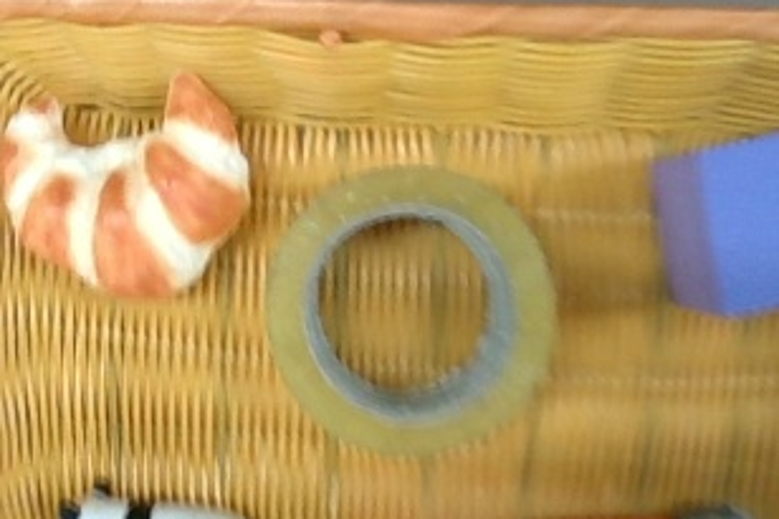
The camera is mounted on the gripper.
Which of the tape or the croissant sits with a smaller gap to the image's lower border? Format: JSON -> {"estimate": "the tape"}
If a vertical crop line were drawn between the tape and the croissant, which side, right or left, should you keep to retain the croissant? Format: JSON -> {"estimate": "left"}
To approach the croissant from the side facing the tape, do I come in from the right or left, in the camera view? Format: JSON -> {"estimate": "right"}
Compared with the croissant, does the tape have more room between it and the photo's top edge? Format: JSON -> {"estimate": "yes"}
